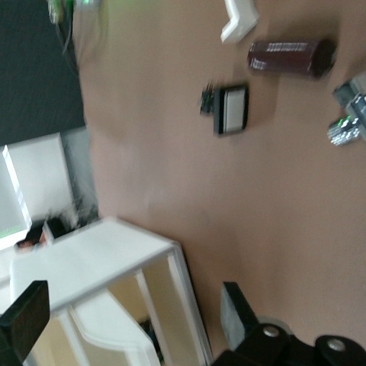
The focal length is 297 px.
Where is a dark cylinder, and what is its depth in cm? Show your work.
Location: (287, 56)
Edges: (248, 61), (333, 57)
Size in the image = sqrt((333 - 248)^2 + (61 - 57)^2) = 85 px
Physical size: about 6.4 cm
Distance from the camera = focal length * physical size / size in the image = 297 * 6.4 / 85 = 22.4 cm
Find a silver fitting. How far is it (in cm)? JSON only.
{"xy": [364, 123], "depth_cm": 20.2}
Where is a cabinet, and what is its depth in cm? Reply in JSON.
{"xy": [98, 258], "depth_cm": 56.2}
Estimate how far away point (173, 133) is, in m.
0.45
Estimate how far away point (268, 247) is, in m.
0.34
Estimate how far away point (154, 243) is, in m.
0.55
